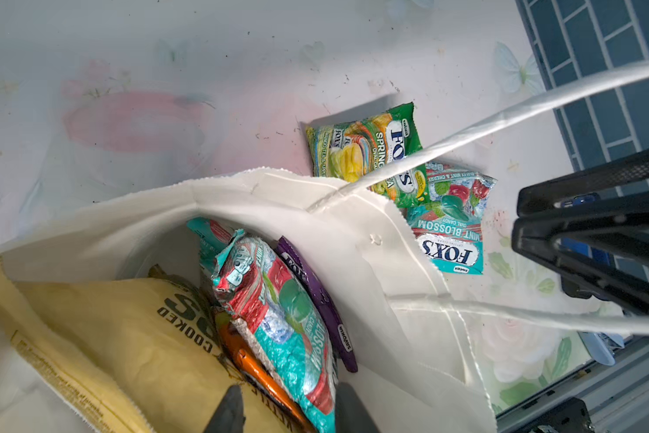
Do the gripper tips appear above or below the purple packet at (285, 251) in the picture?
Below.
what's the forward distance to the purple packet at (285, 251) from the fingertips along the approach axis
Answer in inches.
Approximately 5.4in.
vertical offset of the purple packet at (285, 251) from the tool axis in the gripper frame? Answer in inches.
Down 1.2in.
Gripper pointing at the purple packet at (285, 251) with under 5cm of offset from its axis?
Yes
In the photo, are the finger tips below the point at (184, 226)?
Yes.
